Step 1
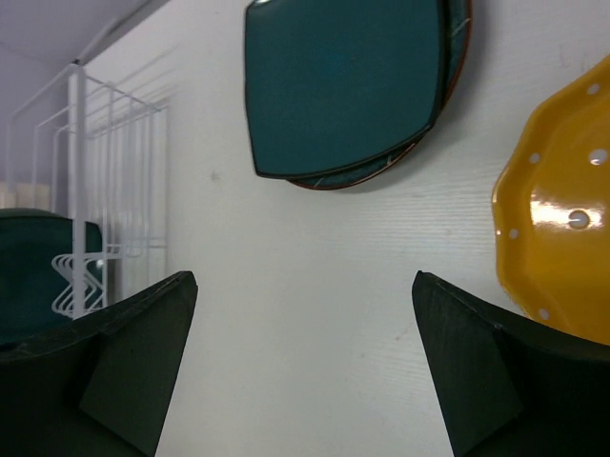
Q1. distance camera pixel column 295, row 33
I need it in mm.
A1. 316 mm

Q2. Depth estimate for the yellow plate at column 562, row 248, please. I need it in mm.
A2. 211 mm

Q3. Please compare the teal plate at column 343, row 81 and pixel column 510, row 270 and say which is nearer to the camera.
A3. pixel column 510, row 270

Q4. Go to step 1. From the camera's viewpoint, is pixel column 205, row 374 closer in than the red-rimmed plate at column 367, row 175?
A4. no

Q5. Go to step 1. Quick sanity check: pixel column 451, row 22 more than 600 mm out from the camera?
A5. no

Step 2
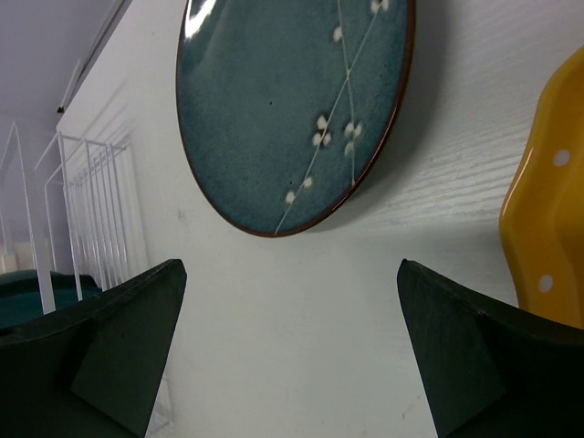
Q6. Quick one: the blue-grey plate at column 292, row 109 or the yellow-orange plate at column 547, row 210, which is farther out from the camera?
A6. the blue-grey plate

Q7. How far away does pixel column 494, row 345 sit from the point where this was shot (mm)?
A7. 77 mm

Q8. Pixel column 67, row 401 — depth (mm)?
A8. 74 mm

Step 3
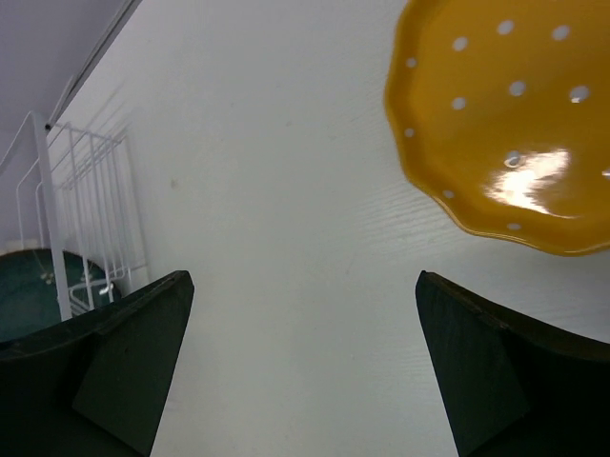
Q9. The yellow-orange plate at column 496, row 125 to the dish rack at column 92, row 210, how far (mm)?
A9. 636 mm

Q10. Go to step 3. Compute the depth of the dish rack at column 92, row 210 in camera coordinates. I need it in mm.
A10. 640 mm

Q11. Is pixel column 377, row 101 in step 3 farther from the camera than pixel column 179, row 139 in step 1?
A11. no

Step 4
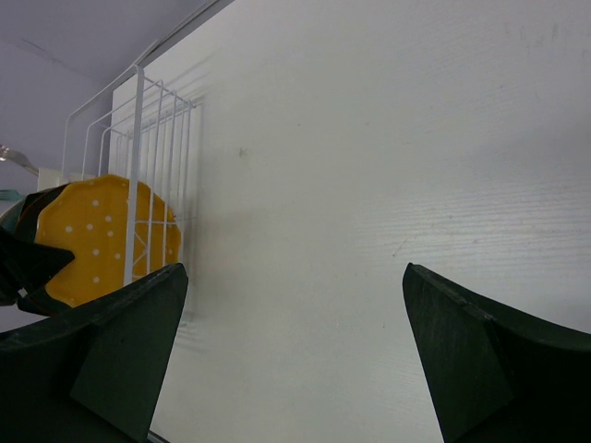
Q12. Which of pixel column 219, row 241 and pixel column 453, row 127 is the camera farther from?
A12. pixel column 219, row 241

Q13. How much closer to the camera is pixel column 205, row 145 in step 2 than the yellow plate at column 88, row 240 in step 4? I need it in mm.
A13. 189 mm

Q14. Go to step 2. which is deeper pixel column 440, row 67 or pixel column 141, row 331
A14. pixel column 440, row 67

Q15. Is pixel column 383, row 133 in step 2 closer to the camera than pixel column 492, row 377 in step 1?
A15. no

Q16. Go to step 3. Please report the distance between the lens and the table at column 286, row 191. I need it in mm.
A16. 338 mm

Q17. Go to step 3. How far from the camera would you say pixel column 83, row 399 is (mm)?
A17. 79 mm

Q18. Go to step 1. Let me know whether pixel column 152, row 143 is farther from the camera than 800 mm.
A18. no

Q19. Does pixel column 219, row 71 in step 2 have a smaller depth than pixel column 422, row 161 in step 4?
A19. yes

